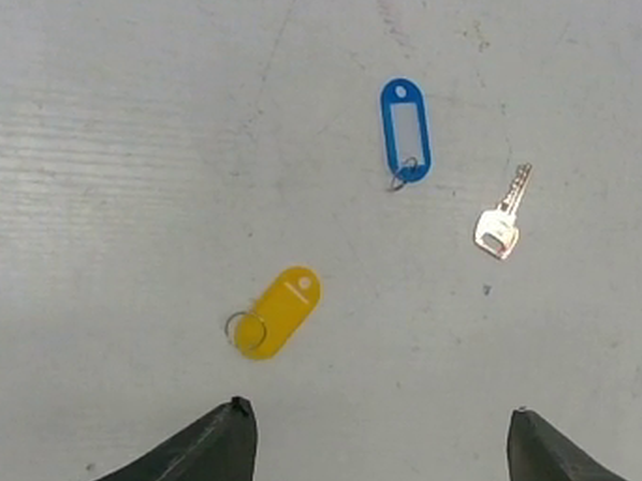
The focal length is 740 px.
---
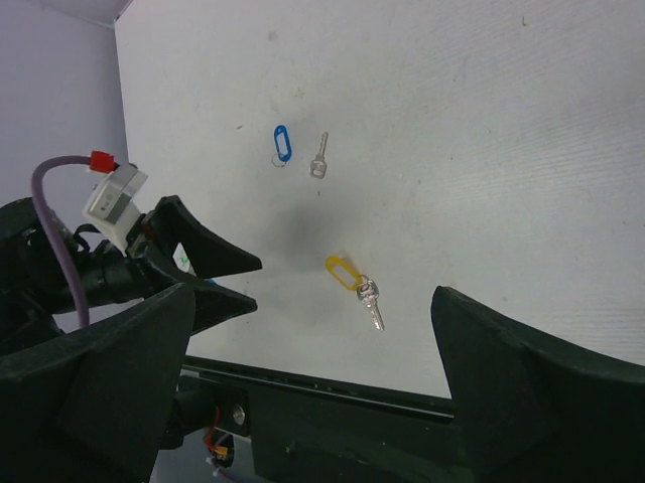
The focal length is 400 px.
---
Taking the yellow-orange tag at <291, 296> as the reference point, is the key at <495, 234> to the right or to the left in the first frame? right
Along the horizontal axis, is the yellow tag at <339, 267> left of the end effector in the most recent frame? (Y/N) N
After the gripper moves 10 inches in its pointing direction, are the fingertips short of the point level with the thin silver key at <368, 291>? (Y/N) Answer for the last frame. N
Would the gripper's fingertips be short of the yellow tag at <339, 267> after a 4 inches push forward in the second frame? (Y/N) Y
